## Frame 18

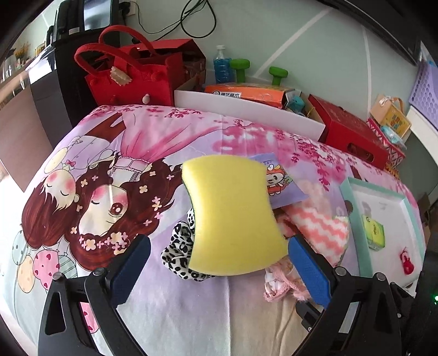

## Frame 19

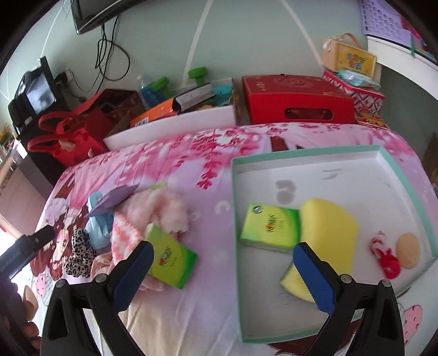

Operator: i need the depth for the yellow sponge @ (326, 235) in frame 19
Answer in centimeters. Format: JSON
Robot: {"estimate_cm": 12.6}
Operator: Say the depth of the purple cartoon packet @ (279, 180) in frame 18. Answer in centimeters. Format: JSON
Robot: {"estimate_cm": 16.8}
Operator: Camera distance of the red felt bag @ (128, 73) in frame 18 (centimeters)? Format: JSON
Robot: {"estimate_cm": 31.0}
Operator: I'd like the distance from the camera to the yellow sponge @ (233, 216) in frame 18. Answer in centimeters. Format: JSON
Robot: {"estimate_cm": 11.7}
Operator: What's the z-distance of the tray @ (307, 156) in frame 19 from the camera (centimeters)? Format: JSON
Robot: {"estimate_cm": 23.2}
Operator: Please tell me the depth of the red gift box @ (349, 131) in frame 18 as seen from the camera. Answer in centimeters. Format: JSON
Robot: {"estimate_cm": 38.3}
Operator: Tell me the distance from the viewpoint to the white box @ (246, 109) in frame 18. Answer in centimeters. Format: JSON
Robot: {"estimate_cm": 37.3}
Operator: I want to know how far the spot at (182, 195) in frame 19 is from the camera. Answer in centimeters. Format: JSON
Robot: {"estimate_cm": 25.1}
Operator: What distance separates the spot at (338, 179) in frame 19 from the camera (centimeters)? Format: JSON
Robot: {"estimate_cm": 21.0}
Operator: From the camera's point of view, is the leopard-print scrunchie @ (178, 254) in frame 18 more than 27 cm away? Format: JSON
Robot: {"estimate": false}
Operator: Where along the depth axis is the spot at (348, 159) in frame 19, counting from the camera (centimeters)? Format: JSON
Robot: {"estimate_cm": 22.6}
